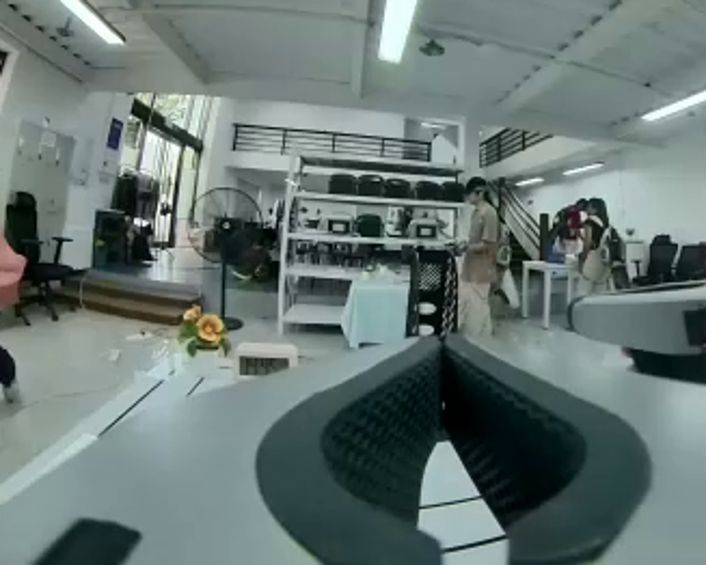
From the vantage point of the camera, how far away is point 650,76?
198.7 cm

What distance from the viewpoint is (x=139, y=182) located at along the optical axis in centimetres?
499.2

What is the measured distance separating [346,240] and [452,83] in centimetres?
220.1

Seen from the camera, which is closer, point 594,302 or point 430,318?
point 594,302

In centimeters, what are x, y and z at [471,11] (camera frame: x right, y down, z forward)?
(83.6, -207.1, 181.0)

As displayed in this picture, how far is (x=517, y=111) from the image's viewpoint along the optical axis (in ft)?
11.399

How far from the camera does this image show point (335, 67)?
311.2cm

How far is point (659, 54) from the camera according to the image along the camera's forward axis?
1607 mm

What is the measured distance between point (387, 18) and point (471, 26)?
0.943m

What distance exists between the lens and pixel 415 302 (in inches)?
28.47

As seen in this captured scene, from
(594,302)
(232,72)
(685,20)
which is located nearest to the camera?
(594,302)

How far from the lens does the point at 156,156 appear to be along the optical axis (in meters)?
5.666

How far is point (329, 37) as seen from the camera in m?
2.493

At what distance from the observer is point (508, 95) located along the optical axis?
3200mm

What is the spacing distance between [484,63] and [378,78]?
1.281m

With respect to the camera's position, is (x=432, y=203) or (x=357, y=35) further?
(x=432, y=203)

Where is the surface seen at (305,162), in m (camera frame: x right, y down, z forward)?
(-0.578, -1.319, 3.573)

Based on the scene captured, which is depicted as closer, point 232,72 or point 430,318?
point 430,318

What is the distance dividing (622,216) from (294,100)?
5.461 metres

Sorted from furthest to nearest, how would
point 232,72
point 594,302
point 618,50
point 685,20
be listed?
point 232,72
point 618,50
point 685,20
point 594,302

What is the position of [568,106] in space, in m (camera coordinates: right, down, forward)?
(2.769, -2.192, 3.156)

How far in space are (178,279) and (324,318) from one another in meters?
2.121

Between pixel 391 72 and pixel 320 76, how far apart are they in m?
0.882
